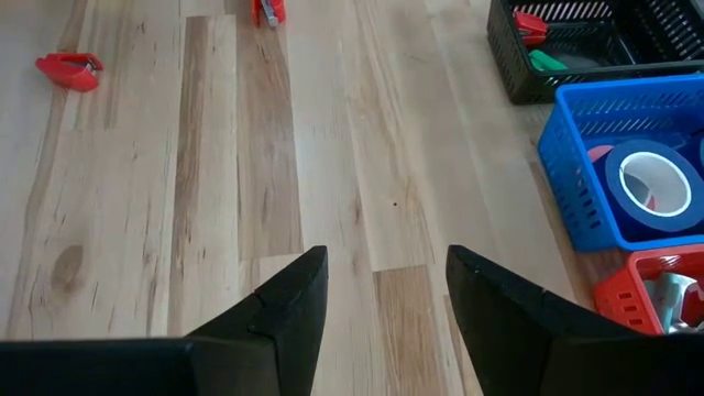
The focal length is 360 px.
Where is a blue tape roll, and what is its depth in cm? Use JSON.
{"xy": [641, 158], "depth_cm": 22.3}
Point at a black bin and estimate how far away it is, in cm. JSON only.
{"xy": [617, 39], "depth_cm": 32.7}
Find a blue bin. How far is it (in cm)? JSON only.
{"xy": [614, 111], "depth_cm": 26.0}
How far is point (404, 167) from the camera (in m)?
0.269
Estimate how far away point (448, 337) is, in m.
0.224
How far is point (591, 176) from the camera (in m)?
0.210
